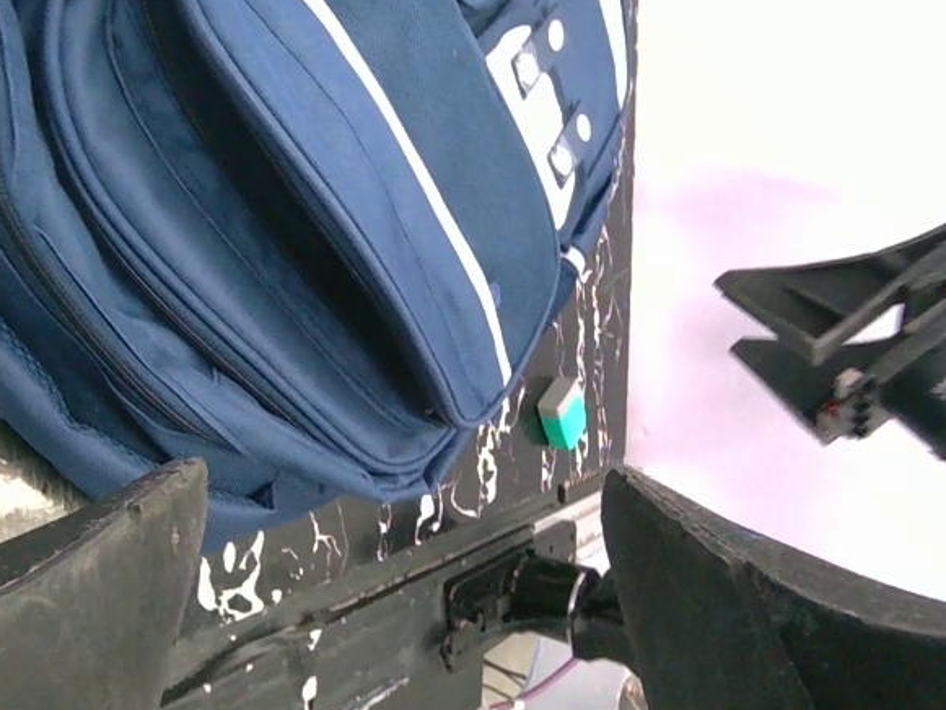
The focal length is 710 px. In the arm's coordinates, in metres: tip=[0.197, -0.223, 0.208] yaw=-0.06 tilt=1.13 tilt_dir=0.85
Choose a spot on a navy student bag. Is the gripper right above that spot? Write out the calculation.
Navy student bag: at (235, 204)
Where the gripper would land: (89, 428)
Offset right in the picture ≈ 0.049 m
Offset up in the picture ≈ 0.077 m
Picture right, in the arm's axes = (cos(yaw), sin(yaw)) = (cos(-0.06), sin(-0.06)) = (0.998, -0.060)
Picture up, in the arm's axes = (-sin(yaw), cos(yaw)) = (0.060, 0.998)
Move = offset right × picture right + offset up × picture up = 0.049 × (0.998, -0.060) + 0.077 × (0.060, 0.998) = (0.054, 0.074) m
Target = tip + move = (0.197, -0.223) + (0.054, 0.074) = (0.251, -0.149) m
Length of the move = √(0.054² + 0.074²) = 0.092 m
Lined up (within 0.02 m)? 0.092 ≥ 0.02, so no
